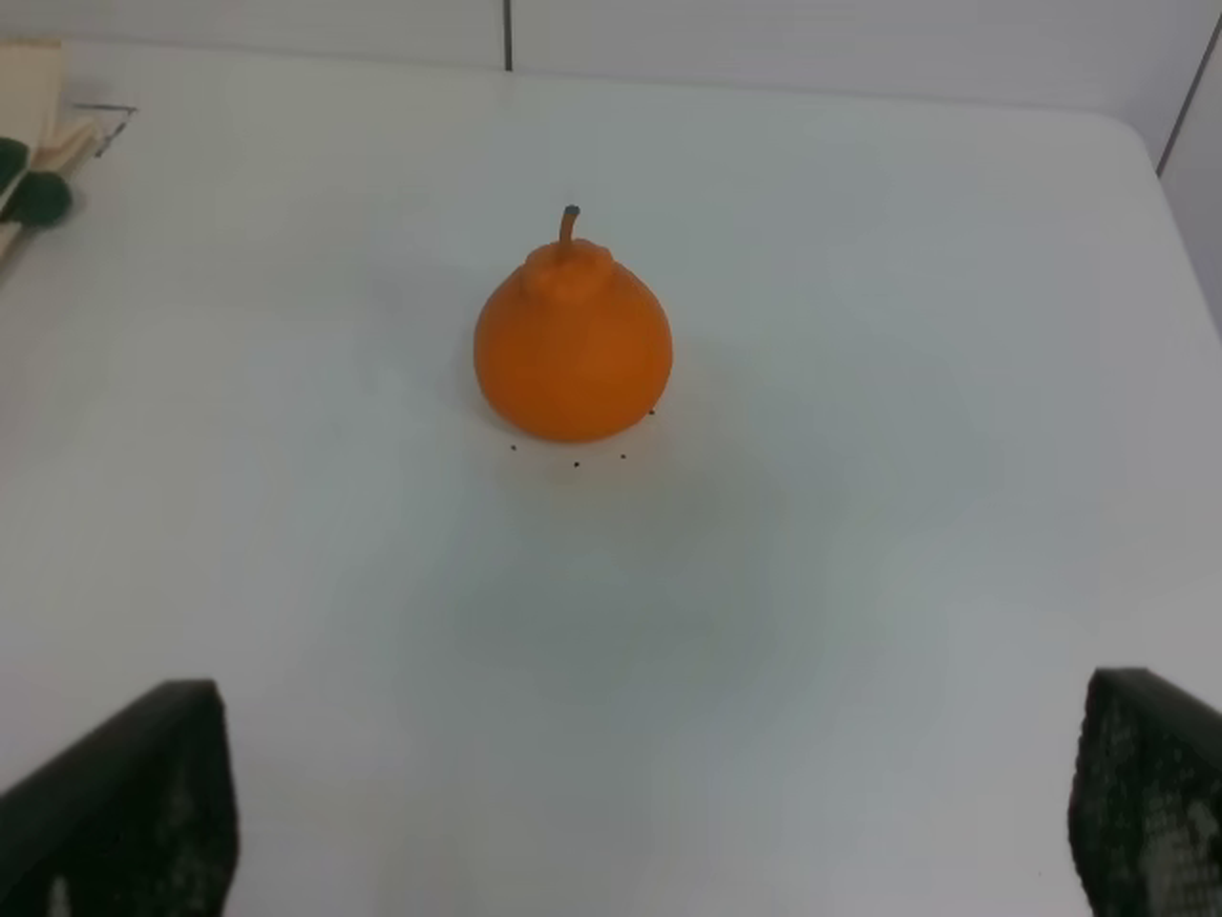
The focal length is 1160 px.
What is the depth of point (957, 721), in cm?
42.0
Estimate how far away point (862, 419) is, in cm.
51.7
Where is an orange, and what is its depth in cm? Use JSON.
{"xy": [575, 344], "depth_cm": 46.3}
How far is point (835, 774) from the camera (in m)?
0.40
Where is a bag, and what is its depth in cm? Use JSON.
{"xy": [29, 98], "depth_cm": 61.3}
